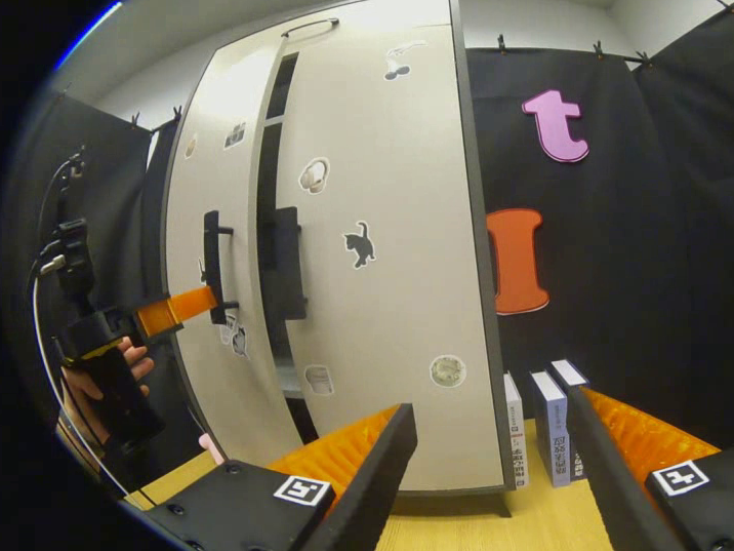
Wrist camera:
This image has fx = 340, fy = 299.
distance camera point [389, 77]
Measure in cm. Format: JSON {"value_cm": 36.2}
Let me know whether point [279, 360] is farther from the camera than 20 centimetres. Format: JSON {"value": true}
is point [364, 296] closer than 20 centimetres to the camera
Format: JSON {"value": false}
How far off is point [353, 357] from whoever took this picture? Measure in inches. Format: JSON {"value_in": 14.7}
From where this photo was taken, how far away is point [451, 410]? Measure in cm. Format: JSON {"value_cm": 34.6}
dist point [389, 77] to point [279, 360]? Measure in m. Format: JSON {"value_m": 0.434}
